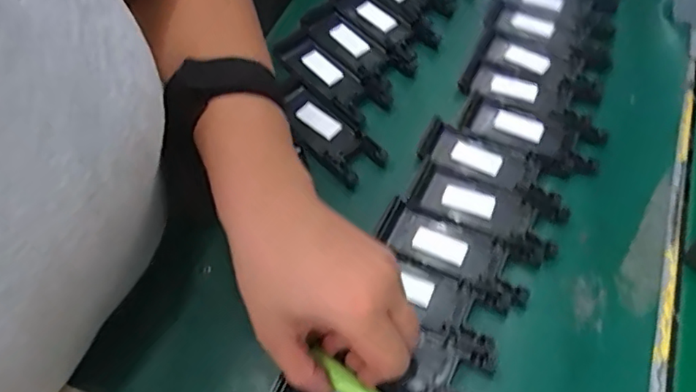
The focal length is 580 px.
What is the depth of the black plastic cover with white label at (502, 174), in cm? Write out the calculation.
Opposite edges: (420, 140), (569, 211)
Actual size ≈ 11.7 cm
Size in the image = √((569 - 420)² + (211 - 140)²) = 165 px
Distance = focal length · actual size / size in the image = 580 · 11.7 / 165 = 41.1 cm
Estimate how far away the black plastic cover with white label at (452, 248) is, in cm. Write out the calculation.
Opposite edges: (384, 213), (529, 295)
Actual size ≈ 10.8 cm
Size in the image = √((529 - 384)² + (295 - 213)²) = 167 px
Distance = focal length · actual size / size in the image = 580 · 10.8 / 167 = 37.5 cm
